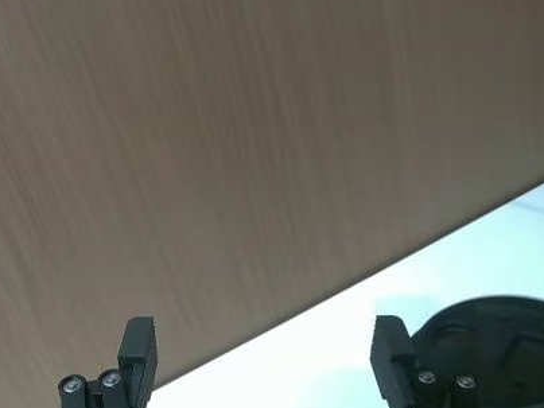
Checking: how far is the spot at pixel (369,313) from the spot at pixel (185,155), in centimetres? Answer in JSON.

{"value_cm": 19.6}

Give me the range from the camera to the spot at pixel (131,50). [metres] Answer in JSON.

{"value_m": 0.338}

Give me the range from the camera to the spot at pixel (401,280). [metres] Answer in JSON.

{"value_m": 0.461}

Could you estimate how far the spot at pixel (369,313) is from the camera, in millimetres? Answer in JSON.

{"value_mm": 433}

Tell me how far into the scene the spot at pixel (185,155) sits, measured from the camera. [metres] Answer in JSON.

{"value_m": 0.373}

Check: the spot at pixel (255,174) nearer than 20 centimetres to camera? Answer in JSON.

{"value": false}

